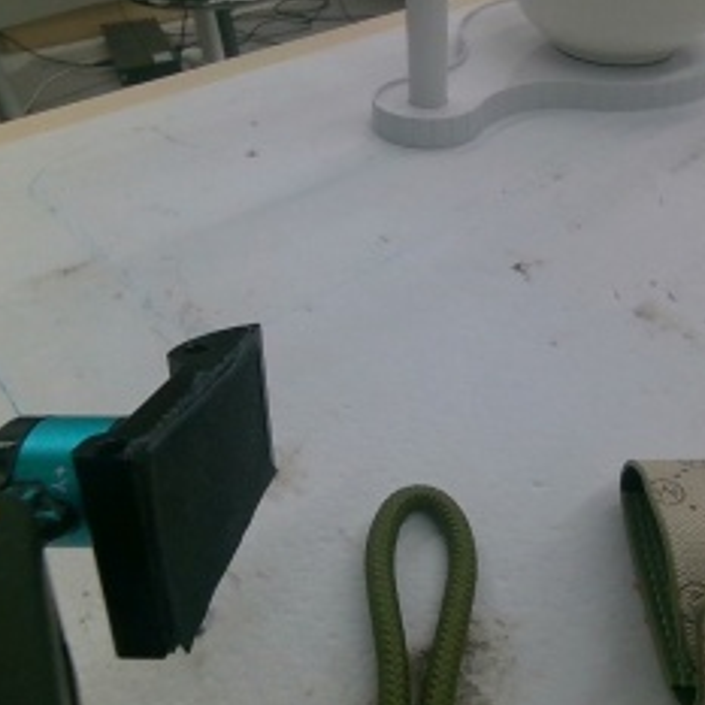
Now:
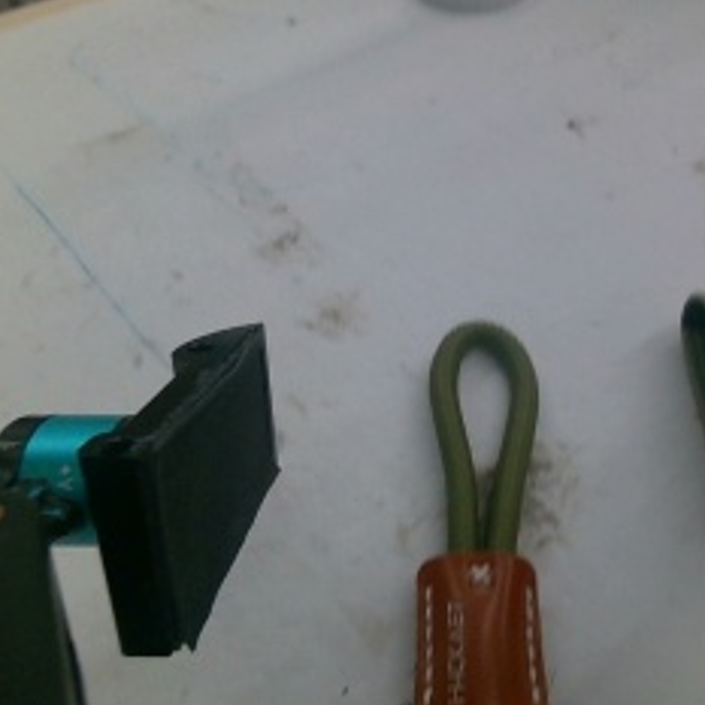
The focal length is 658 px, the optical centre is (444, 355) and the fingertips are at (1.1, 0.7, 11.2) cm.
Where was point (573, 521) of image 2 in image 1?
out of view
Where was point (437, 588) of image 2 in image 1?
out of view
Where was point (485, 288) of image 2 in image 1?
[428, 445]
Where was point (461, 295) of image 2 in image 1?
[403, 451]
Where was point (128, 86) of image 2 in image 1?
[84, 217]
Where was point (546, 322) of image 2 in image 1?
[487, 481]
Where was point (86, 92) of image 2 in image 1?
[41, 223]
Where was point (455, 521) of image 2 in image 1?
out of view
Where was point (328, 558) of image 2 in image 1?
out of view
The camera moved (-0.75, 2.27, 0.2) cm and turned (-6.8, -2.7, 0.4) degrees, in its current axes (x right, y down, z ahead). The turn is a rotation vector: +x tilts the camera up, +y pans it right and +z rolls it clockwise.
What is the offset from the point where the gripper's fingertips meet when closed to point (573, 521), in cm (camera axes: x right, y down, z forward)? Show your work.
Same point in image 1: out of view, so can't triangulate
Depth ≈ 14.6 cm
Right of the camera = (x - centre x) * depth / focal length = (573 - 444) * 14.6 / 658 = 2.9 cm
Down from the camera = (y - centre y) * depth / focal length = (521 - 355) * 14.6 / 658 = 3.7 cm
From the fingertips = (right, down, depth) - fingertips = (2.9, 3.7, 14.6) - (1.1, 0.7, 11.2) = (1.8, 3.0, 3.4) cm
Between the fingers? no
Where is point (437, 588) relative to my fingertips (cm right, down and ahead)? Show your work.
Same point in image 1: out of view, so can't triangulate
Depth ≈ 12.5 cm
Right of the camera = (x - centre x) * depth / focal length = (437 - 444) * 12.5 / 658 = -0.1 cm
Down from the camera = (y - centre y) * depth / focal length = (588 - 355) * 12.5 / 658 = 4.4 cm
From the fingertips = (right, down, depth) - fingertips = (-0.1, 4.4, 12.5) - (1.1, 0.7, 11.2) = (-1.2, 3.7, 1.3) cm
Between the fingers? no
